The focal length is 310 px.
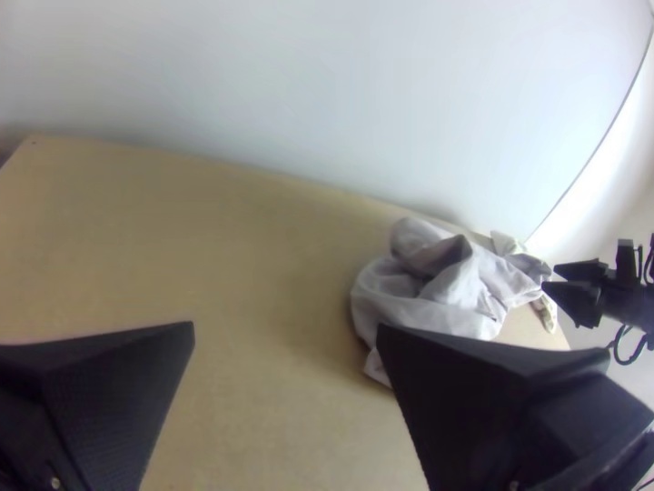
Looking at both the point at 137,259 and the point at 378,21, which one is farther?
the point at 378,21

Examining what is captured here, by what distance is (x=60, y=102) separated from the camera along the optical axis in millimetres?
384

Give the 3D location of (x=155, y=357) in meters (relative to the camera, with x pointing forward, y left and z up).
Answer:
(0.072, 0.046, -0.031)

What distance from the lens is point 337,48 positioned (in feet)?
1.583

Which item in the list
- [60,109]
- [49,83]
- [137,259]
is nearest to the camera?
[137,259]

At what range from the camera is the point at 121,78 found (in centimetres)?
40.7

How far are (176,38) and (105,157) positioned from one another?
0.766ft

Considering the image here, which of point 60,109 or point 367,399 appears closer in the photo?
point 367,399

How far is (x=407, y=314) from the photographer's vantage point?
1.094 ft

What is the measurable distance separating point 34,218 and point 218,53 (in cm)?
38.8

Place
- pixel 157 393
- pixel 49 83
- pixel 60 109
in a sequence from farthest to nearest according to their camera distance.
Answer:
pixel 60 109
pixel 49 83
pixel 157 393

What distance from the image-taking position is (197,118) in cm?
51.4

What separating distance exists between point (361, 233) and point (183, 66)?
1.374 feet

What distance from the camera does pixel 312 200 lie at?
0.513 metres

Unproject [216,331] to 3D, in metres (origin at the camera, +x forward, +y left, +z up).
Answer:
(0.278, 0.104, -0.082)

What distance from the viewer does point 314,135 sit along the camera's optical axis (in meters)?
0.608

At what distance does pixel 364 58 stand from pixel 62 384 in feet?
2.005

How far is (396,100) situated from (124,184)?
1.714ft

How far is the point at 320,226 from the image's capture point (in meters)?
0.471

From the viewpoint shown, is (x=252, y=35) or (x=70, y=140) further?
(x=252, y=35)

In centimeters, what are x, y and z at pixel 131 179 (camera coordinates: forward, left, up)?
(36.2, 26.5, 9.3)

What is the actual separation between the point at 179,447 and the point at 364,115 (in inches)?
24.34

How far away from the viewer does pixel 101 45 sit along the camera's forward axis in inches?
13.68
